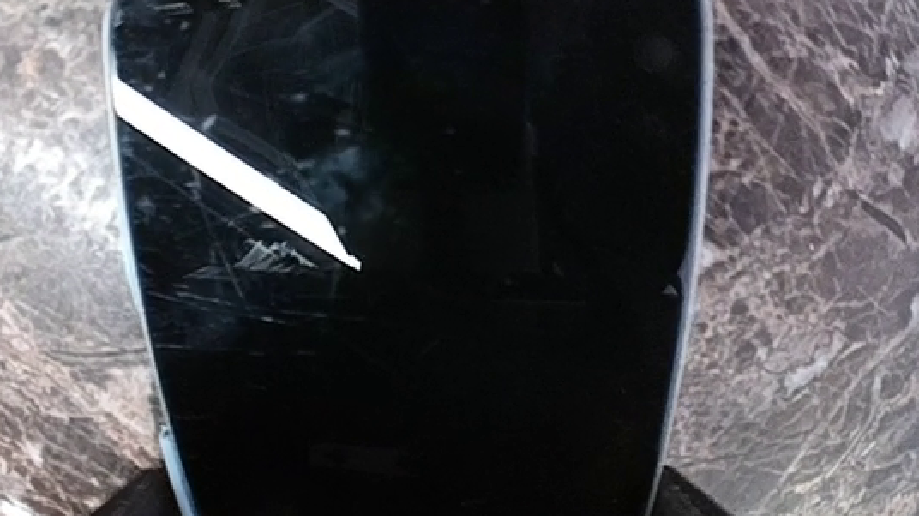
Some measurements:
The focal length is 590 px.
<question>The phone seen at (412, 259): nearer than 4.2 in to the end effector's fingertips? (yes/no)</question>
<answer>Yes.</answer>
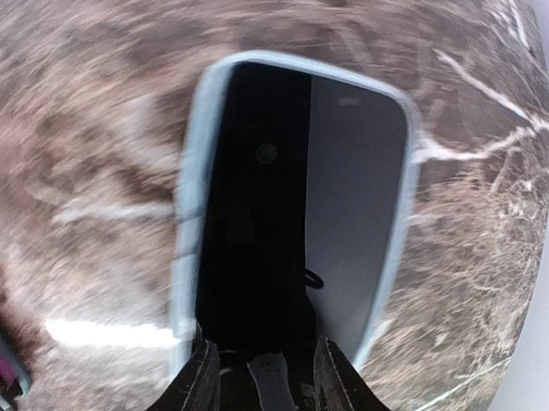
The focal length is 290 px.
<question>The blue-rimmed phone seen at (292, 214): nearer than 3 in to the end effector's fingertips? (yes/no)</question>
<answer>Yes.</answer>
